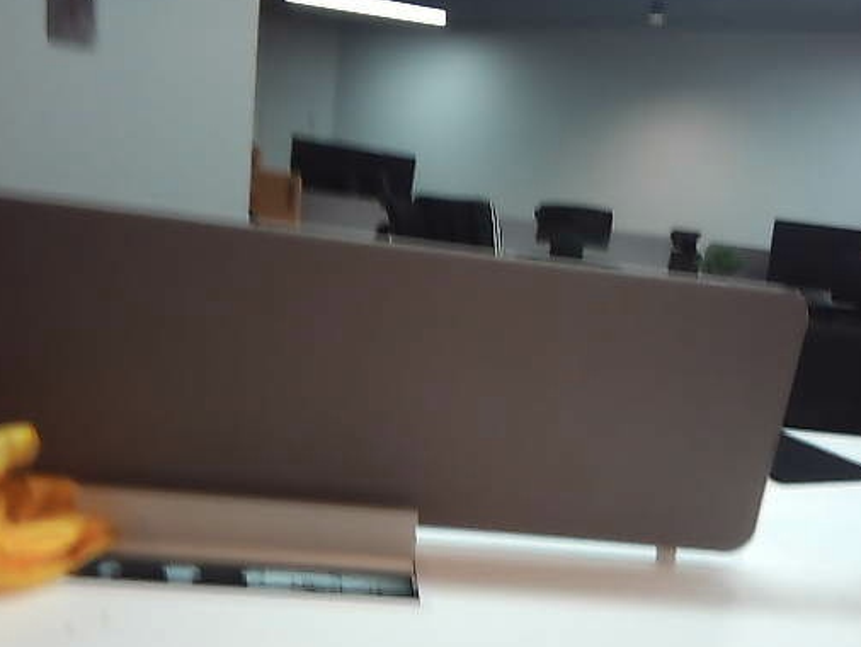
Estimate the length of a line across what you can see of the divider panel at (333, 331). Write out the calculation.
Physical size ≈ 29.1 cm
Endpoints: (313, 498), (344, 241)
Size in the image = √((344 − 313)² + (498 − 241)²) = 259 px
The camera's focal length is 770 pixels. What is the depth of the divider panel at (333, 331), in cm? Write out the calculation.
Distance = focal length × physical size / size in the image = 770 × 29.1 / 259 = 86.5 cm
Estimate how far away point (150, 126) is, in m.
2.260
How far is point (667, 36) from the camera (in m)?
4.190
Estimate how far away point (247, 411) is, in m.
0.842
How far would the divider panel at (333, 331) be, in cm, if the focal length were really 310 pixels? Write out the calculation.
Distance = focal length × physical size / size in the image = 310 × 29.1 / 259 = 34.8 cm
